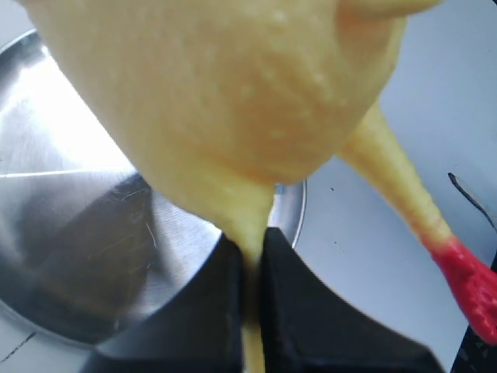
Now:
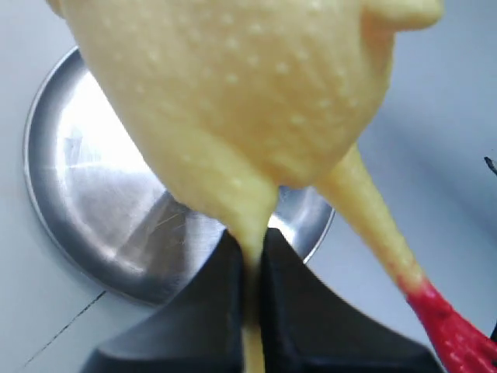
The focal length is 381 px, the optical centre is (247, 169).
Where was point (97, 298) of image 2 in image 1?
[26, 340]
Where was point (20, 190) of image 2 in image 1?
out of view
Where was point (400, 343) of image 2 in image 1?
on the gripper
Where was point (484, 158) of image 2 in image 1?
[448, 174]
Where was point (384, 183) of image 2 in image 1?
[350, 201]
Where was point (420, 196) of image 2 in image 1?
[386, 214]
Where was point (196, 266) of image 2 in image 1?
[145, 298]
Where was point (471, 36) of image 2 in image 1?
[436, 51]
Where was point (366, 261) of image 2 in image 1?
[331, 284]
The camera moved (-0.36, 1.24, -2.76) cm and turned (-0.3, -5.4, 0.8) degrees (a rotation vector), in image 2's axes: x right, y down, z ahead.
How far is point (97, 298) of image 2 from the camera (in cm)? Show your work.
Same point in image 1: (26, 340)
Lens distortion: small
Corrected for the turn = (26, 340) rotated by (0.3, 5.4, -0.8) degrees = (74, 332)
Disparity in y = 332 − 298 = 34 px
Pixels from centre = 332 − 169 = 163 px
Depth = (focal length × move down − pixels from centre × move ahead) / disparity = (381 × 1.24 − 163 × (-2.76)) / 34 = (472.44 − (-449.88)) / 34 = 922.32 / 34 = 27.1 cm
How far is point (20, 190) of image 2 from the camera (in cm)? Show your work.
Same point in image 1: out of view, so can't triangulate
Depth ≈ 27.9 cm
